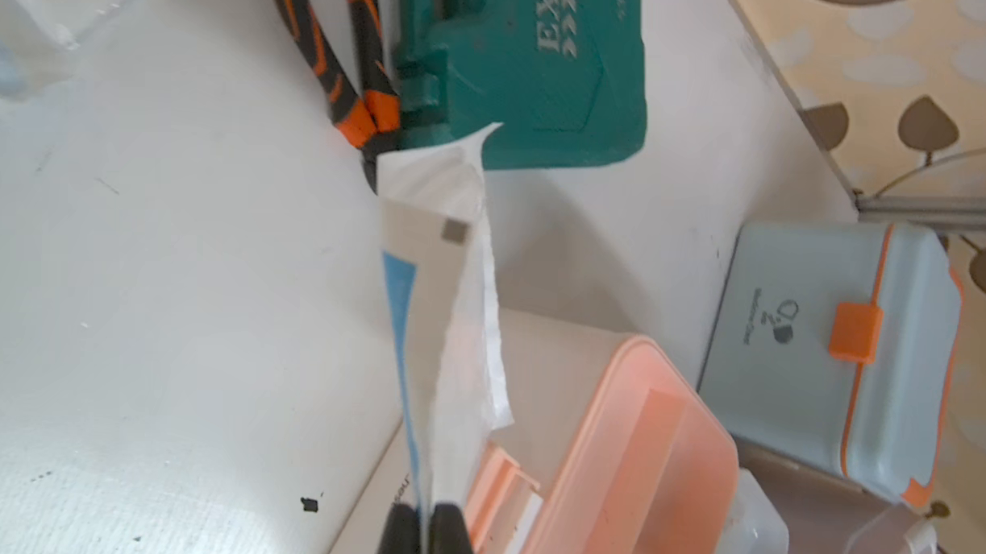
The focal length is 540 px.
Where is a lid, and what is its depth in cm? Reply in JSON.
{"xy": [893, 334], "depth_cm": 44.2}
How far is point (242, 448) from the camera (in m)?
0.29
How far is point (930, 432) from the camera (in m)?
0.48
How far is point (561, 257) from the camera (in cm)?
42.5
